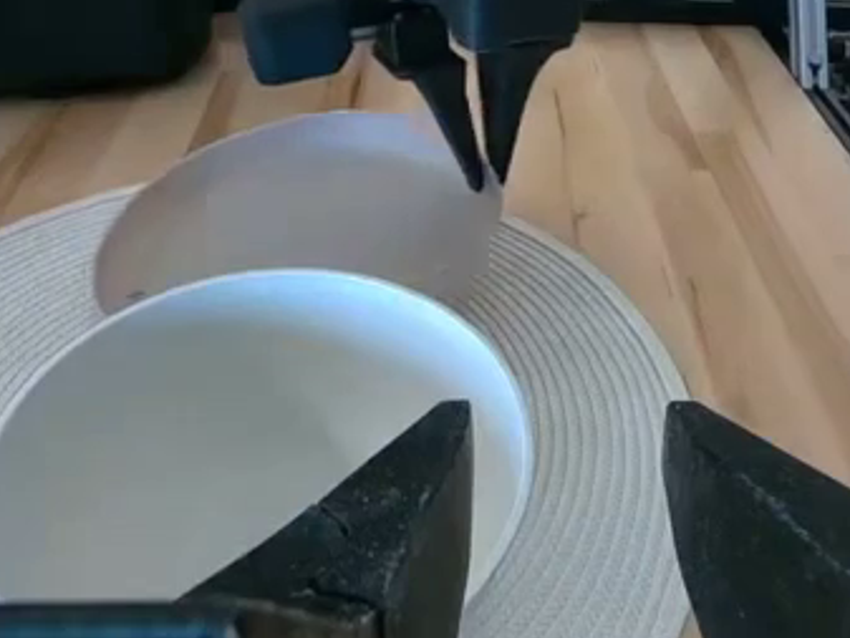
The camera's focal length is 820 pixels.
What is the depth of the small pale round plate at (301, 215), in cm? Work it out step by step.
True size ≈ 18.8 cm
Edges: (120, 214), (500, 203)
Apparent size = sqrt((500 - 120)^2 + (214 - 203)^2) = 380 px
Distance from the camera = focal length * true size / apparent size = 820 * 18.8 / 380 = 40.6 cm
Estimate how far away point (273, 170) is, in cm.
44.2
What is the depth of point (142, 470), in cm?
26.4
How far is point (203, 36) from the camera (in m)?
0.548
